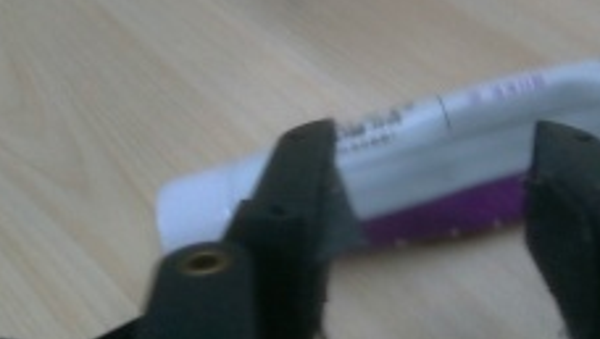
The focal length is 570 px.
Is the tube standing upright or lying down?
It is lying down on its side.
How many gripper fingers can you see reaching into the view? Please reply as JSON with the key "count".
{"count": 2}
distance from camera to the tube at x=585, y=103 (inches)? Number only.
5.3
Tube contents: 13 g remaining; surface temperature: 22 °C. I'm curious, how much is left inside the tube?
There are 13 g left inside the tube.
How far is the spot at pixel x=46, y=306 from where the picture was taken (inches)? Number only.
7.0
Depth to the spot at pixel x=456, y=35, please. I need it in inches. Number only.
7.4
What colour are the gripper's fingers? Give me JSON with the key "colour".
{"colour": "black"}
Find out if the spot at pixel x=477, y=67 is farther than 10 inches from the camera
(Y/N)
N
